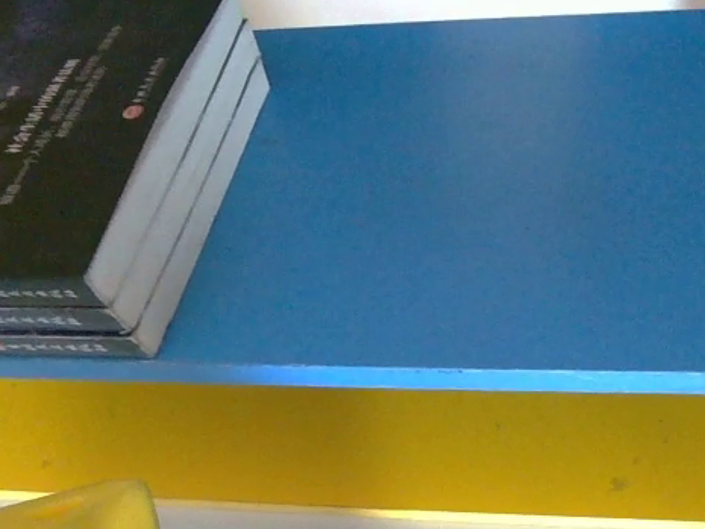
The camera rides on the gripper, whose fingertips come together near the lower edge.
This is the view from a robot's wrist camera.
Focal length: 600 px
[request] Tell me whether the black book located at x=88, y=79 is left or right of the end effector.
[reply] left
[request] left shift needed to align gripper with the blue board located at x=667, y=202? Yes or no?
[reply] no
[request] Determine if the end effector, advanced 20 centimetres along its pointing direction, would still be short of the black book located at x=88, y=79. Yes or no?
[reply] no
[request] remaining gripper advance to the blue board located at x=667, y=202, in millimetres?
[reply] 123 millimetres
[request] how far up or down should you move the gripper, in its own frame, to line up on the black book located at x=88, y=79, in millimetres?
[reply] 49 millimetres up
